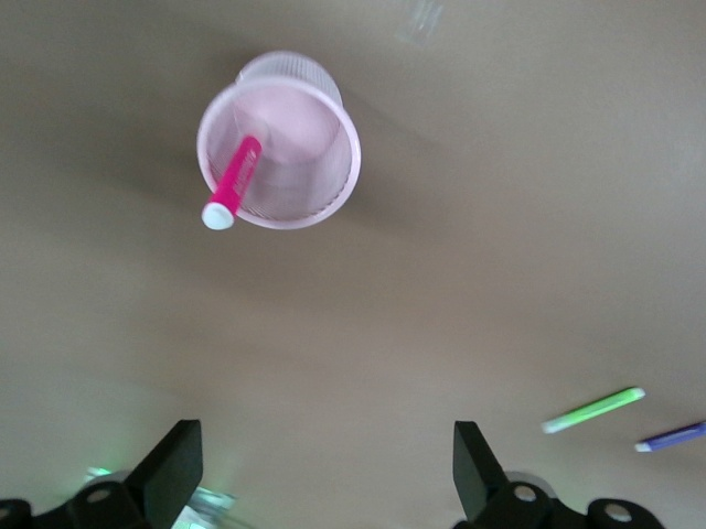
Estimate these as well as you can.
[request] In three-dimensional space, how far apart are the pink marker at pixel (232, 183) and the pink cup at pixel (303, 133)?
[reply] 3.7 in
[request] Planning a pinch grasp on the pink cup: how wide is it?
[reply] 3.5 in
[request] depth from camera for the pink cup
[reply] 12.3 in
